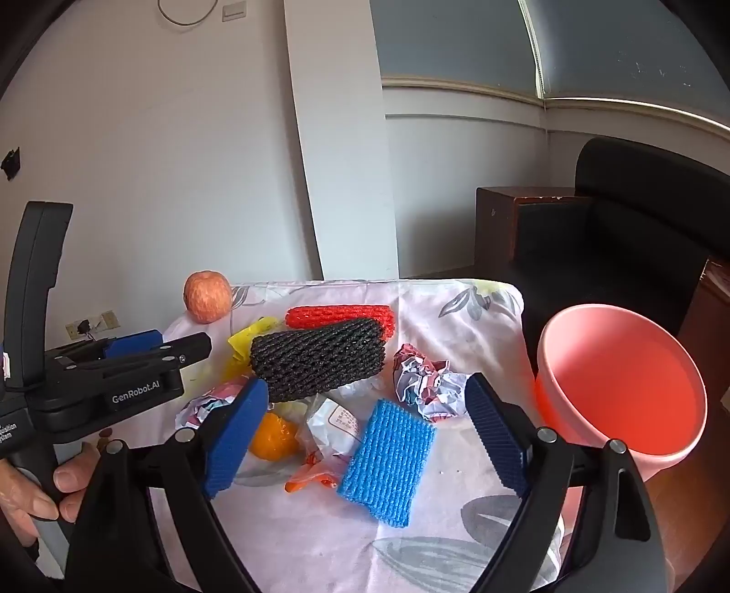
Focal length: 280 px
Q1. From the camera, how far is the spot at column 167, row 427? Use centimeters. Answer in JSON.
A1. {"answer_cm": 21.8}

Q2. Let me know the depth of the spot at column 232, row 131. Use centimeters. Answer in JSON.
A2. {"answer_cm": 74.5}

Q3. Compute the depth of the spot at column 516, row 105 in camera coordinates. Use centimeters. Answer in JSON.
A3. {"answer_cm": 96.6}

